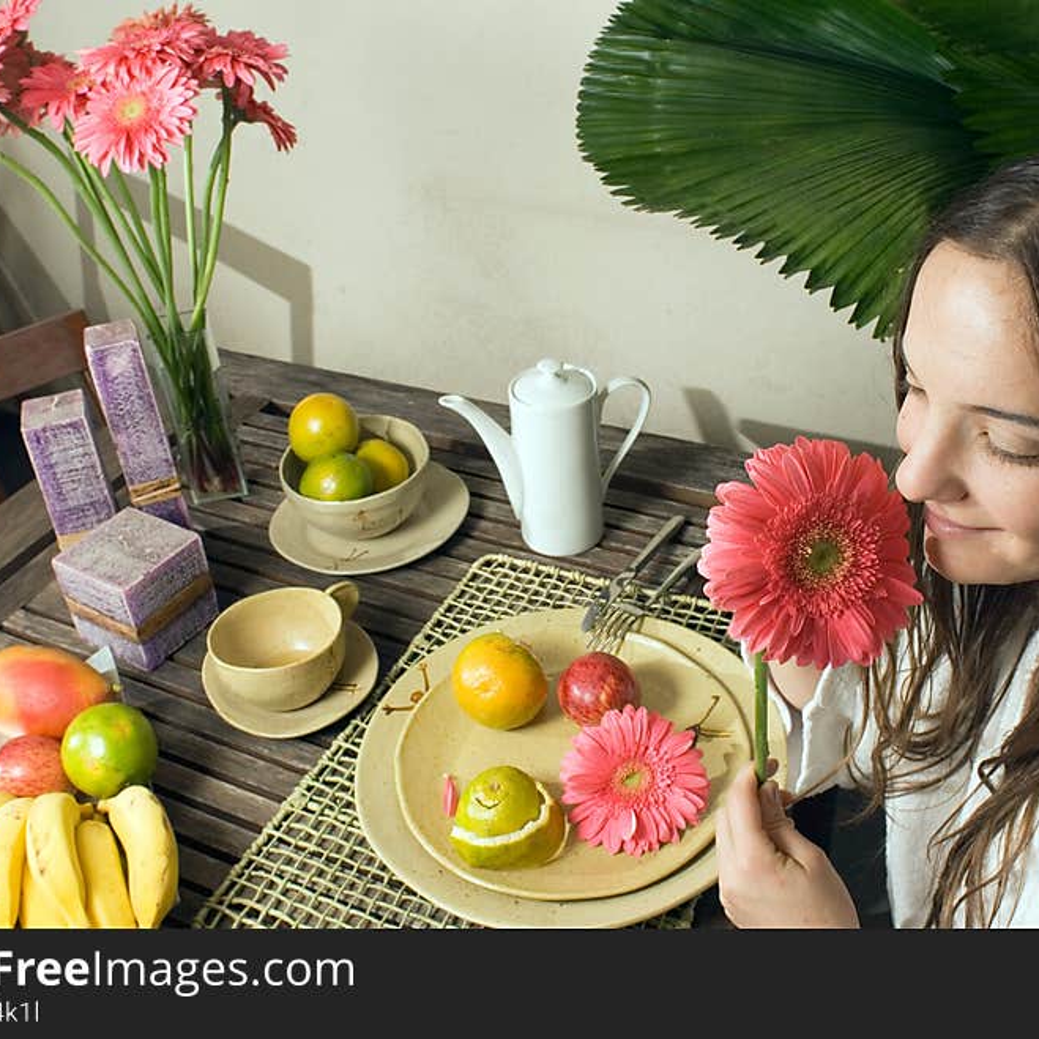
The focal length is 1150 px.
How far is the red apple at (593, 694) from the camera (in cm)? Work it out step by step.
Edges: (559, 703), (631, 671)
True span ≈ 6.8 cm
Apparent span = √((631 - 559)² + (703 - 671)²) = 79 px
Distance = focal length · true span / apparent span = 1150 · 6.8 / 79 = 99.0 cm
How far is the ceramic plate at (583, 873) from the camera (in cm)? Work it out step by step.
Edges: (356, 762), (747, 762)
True span ≈ 31.2 cm
Apparent span = 747 - 356 = 391 px
Distance = focal length · true span / apparent span = 1150 · 31.2 / 391 = 91.8 cm
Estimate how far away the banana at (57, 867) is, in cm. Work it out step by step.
Edges: (60, 792), (70, 927)
True span ≈ 10.2 cm
Apparent span = √((70 - 60)² + (927 - 792)²) = 135 px
Distance = focal length · true span / apparent span = 1150 · 10.2 / 135 = 86.9 cm
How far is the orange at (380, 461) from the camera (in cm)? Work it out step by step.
Edges: (372, 437), (398, 486)
True span ≈ 6.2 cm
Apparent span = √((398 - 372)² + (486 - 437)²) = 55 px
Distance = focal length · true span / apparent span = 1150 · 6.2 / 55 = 129.6 cm
